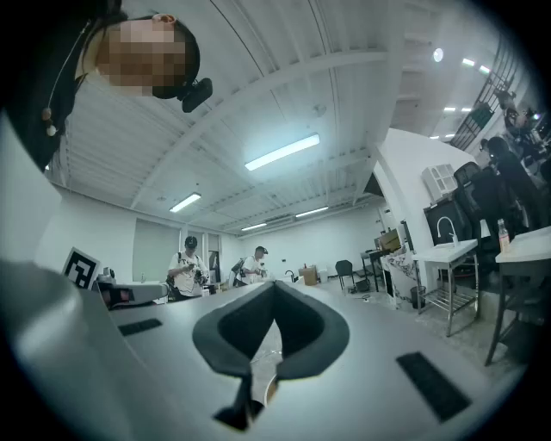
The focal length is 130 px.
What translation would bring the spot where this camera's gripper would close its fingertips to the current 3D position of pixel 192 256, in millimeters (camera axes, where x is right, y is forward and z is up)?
(-1186, 1569, -485)

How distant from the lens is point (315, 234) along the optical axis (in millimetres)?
4759

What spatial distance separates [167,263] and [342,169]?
5467 millimetres

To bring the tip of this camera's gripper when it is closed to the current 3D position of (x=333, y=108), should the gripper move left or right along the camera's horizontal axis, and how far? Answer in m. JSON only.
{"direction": "right", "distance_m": 0.832}

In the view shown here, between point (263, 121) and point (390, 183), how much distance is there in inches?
86.55

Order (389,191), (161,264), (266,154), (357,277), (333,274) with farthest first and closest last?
(333,274), (357,277), (161,264), (389,191), (266,154)

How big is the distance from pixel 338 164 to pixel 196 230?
15.770 ft

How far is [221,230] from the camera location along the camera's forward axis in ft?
16.044

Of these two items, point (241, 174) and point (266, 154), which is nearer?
point (266, 154)

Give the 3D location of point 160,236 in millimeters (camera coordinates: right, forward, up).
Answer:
(-3481, 3212, -522)

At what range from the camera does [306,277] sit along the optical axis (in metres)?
4.292

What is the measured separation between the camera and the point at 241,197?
320.4cm

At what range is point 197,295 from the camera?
4.808 ft

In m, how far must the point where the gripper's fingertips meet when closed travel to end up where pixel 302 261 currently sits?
4.948

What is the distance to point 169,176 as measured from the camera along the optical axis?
2.074 m

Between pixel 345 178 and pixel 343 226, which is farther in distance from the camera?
pixel 343 226

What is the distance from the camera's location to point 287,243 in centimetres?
501.1

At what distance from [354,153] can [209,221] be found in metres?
4.759

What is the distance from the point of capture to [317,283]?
418.7 cm

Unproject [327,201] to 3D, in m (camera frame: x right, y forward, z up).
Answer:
(1.700, 3.952, 0.584)

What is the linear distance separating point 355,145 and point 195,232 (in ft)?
17.818

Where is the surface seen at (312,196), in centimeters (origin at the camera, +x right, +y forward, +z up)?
(123.6, 402.8, 72.4)

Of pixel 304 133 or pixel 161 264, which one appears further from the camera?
pixel 161 264

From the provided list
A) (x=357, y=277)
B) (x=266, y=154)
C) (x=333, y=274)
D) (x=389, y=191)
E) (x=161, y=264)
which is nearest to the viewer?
(x=266, y=154)

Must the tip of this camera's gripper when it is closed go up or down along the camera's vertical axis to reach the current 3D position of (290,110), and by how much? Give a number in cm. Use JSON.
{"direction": "up", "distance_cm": 149.6}

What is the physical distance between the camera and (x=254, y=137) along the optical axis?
176.7 cm

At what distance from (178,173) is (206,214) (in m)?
1.762
